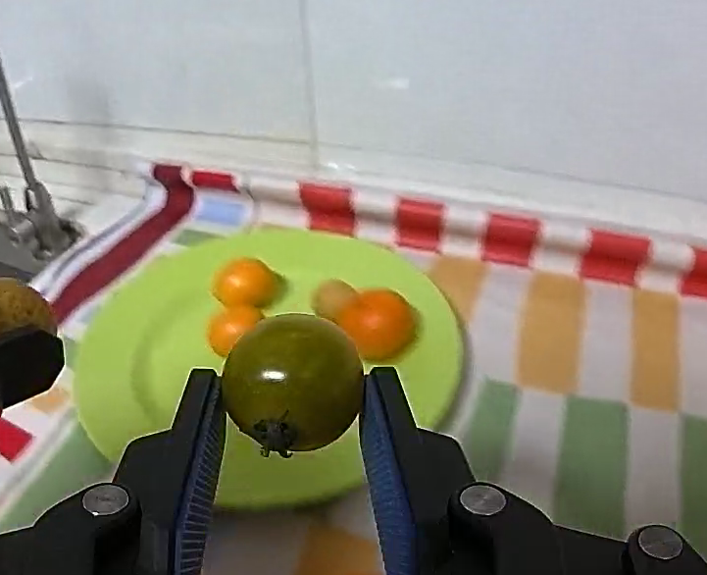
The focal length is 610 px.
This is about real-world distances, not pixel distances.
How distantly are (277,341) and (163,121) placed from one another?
16.61 inches

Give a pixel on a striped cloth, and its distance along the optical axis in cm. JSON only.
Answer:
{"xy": [627, 433], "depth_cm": 29.9}

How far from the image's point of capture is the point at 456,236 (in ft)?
1.391

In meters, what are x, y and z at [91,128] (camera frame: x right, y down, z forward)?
(-0.244, -0.147, 0.514)

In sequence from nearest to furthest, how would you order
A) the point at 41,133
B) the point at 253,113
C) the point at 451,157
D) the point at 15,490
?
the point at 15,490 < the point at 451,157 < the point at 253,113 < the point at 41,133

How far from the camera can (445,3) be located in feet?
1.142

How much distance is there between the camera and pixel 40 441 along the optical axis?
0.296 m

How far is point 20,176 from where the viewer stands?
566 mm

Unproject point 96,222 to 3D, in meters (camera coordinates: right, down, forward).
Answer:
(-0.223, -0.054, 0.491)

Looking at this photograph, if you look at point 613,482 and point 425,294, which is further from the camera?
point 425,294

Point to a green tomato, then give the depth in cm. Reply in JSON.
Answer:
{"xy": [293, 381], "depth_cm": 11.2}

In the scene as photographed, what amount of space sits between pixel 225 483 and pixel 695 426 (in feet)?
0.833

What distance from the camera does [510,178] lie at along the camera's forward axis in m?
0.407

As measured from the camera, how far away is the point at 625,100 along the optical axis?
34.6 centimetres

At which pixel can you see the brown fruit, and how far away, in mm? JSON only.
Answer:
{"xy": [4, 310], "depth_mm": 139}

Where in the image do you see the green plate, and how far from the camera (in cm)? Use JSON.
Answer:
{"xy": [136, 364], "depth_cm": 34.0}

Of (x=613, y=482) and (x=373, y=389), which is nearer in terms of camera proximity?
(x=373, y=389)

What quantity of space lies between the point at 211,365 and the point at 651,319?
282mm

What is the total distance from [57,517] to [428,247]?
1.244ft

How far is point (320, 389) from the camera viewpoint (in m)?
0.114

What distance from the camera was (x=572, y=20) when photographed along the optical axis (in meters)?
0.327
